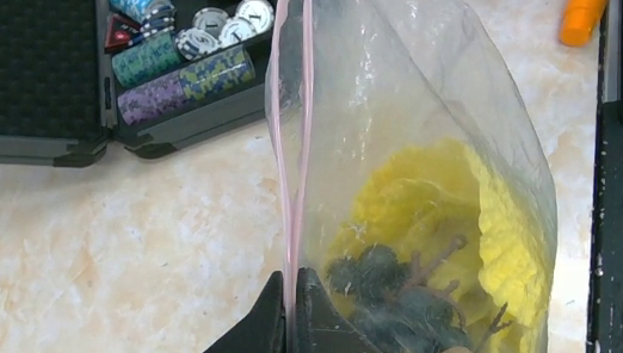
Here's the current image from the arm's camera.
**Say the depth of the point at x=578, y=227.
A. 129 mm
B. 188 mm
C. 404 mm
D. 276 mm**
C

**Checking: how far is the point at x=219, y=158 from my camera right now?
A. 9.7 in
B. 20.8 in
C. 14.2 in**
B

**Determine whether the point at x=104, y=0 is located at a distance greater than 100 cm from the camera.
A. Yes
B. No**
B

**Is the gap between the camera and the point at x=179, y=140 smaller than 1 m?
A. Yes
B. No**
A

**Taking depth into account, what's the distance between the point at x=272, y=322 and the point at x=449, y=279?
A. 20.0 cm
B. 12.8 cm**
B

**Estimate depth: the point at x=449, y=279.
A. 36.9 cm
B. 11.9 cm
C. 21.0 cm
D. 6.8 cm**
C

